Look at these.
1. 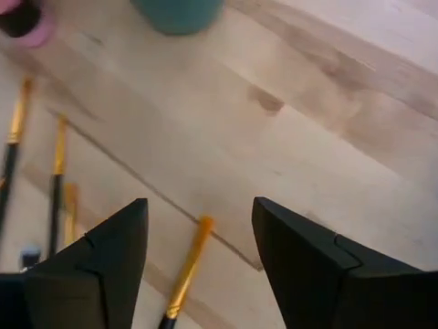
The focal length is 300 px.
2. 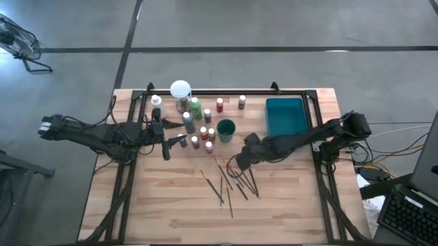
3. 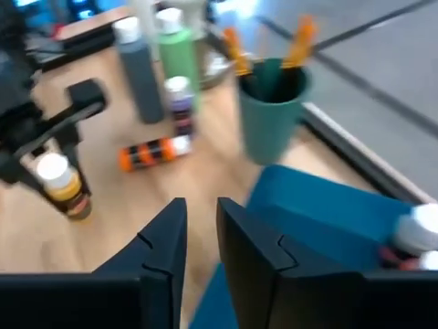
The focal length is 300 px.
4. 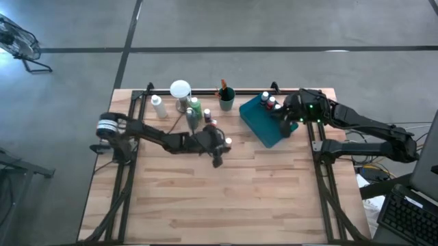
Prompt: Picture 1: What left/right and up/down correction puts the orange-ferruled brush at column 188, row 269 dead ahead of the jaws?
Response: Roughly 0.005 m to the left and 0.060 m down.

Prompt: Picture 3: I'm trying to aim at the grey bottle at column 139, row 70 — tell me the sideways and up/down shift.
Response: Adjust 0.067 m to the left and 0.029 m up.

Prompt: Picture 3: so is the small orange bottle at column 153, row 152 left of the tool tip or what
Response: Yep.

